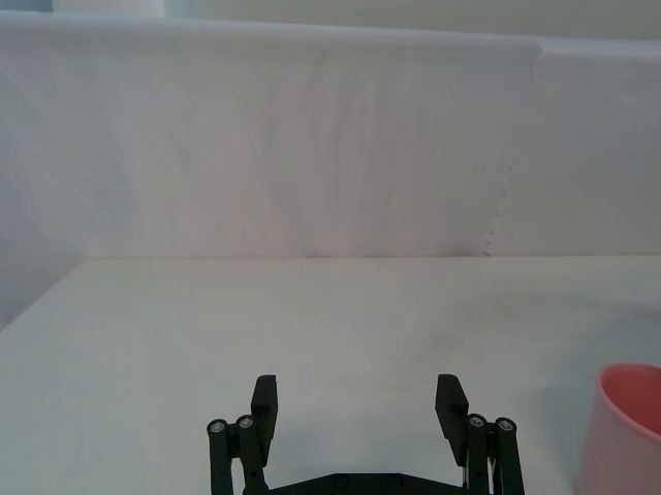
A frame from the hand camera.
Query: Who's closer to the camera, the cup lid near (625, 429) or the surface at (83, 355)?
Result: cup lid near (625, 429)
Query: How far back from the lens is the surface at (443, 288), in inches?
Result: 21.2
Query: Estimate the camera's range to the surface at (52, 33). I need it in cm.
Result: 44.7
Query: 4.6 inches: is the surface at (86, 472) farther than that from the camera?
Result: Yes
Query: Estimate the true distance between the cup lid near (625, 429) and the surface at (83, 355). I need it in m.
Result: 0.438
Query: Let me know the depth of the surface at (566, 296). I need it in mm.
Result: 532
